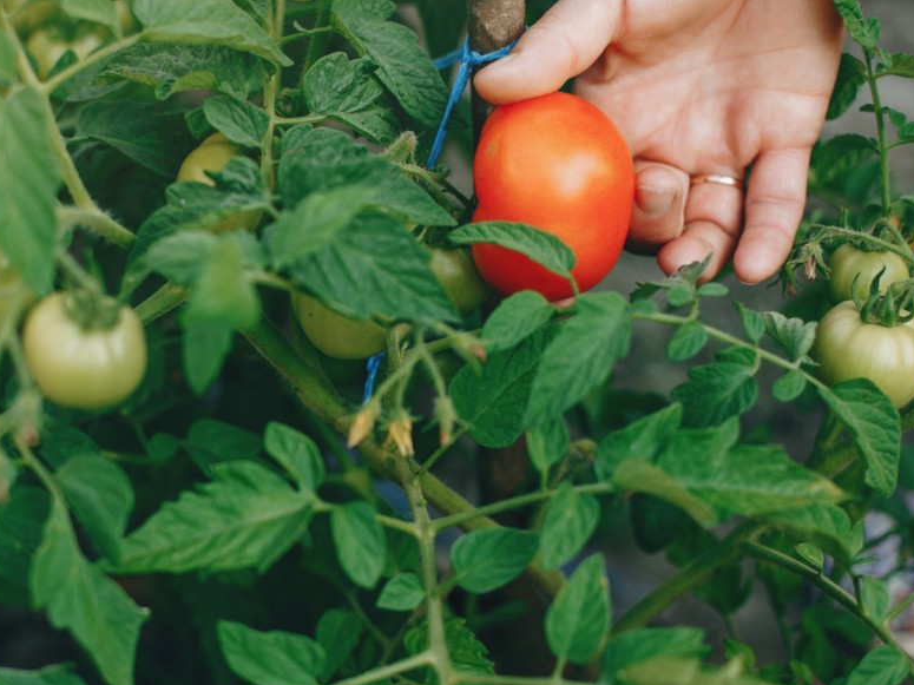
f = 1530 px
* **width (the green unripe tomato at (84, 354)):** 39 mm
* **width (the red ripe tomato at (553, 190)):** 61 mm
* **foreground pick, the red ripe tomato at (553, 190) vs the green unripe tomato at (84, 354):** the green unripe tomato
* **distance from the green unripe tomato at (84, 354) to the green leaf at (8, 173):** 58 mm
